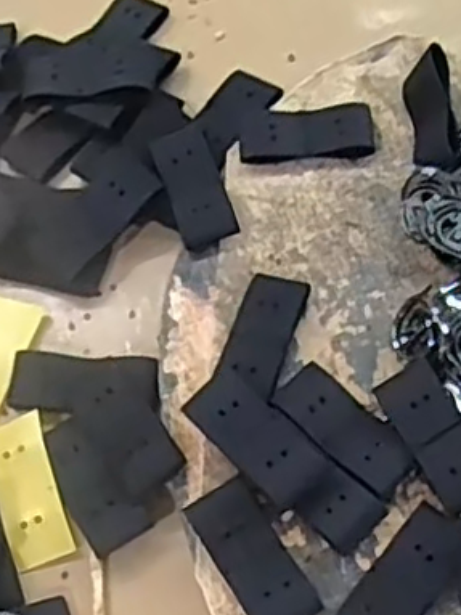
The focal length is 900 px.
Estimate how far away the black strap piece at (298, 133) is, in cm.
40.8
